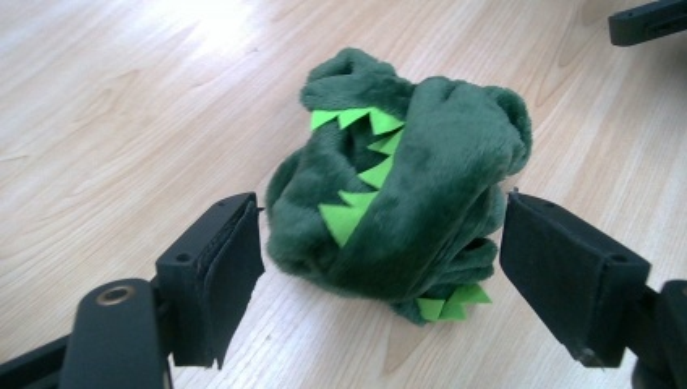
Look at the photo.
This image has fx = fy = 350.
Q: camera to the toy near (x=405, y=201) distance pls
Options: 7.9 cm | 12.6 cm
A: 12.6 cm
Q: Report the depth value at the spot at (x=524, y=47).
Options: 29.1 cm | 57.2 cm
A: 29.1 cm
Q: nearer the camera? the spot at (x=632, y=177) or the spot at (x=196, y=252)
Options: the spot at (x=632, y=177) | the spot at (x=196, y=252)
A: the spot at (x=196, y=252)
